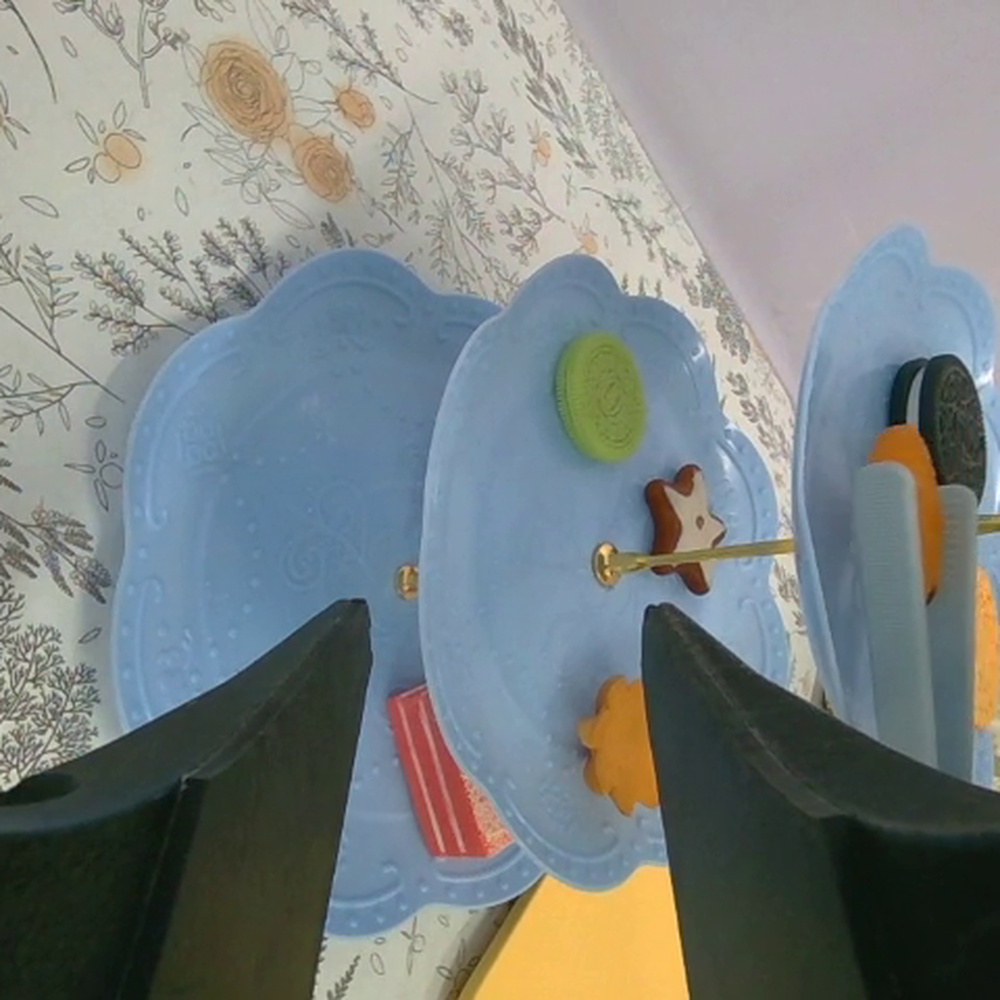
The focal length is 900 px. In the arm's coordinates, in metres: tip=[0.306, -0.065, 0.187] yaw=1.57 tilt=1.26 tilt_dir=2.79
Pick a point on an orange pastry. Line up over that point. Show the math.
Orange pastry: pixel (611, 734)
Where the gripper would land: (65, 664)
Offset right in the picture: about 0.116 m
Offset up in the picture: about -0.019 m
Picture right, in the arm's axes = (cos(yaw), sin(yaw)) = (cos(1.57), sin(1.57)) = (0.001, 1.000)
Picture up, in the arm's axes = (-sin(yaw), cos(yaw)) = (-1.000, 0.001)
Move = offset right * picture right + offset up * picture up = 0.116 * (0.001, 1.000) + (-0.019) * (-1.000, 0.001) = (0.019, 0.116) m
Target = tip + move = (0.306, -0.065) + (0.019, 0.116) = (0.325, 0.051) m
Distance to move = sqrt(0.019^2 + 0.116^2) = 0.118 m
Lined up to begin with (within 0.02 m)? 0.118 >= 0.02, so no
